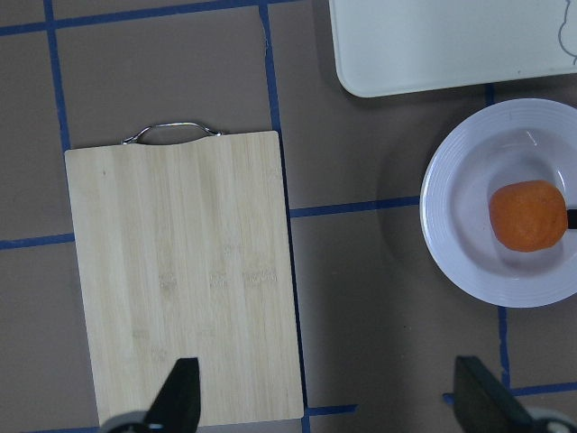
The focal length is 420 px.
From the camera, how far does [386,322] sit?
505 millimetres

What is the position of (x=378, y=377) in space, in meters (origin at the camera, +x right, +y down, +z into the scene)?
(0.100, 0.198, 0.514)

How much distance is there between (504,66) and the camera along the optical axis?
44.8 centimetres

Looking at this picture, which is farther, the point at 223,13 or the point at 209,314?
the point at 209,314

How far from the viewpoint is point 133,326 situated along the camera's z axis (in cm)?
49.9

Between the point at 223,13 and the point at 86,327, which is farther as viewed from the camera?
the point at 86,327

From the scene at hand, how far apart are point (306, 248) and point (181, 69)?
245mm

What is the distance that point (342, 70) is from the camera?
0.460 meters

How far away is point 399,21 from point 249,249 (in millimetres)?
298

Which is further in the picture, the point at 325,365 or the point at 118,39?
the point at 325,365

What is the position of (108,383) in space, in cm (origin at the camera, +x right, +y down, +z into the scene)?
(-22.7, 20.4, 51.0)

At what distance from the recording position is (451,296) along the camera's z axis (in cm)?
50.2

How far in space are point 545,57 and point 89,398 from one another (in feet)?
2.175

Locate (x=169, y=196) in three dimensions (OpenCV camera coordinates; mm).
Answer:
(-143, -22, 479)

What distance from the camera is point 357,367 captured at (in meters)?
0.512

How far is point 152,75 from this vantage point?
0.466 m

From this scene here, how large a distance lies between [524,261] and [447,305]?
102mm

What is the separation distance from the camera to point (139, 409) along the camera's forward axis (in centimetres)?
51.2

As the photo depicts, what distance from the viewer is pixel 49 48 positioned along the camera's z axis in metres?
0.463

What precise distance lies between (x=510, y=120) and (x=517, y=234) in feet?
0.409

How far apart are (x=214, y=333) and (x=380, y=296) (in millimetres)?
201
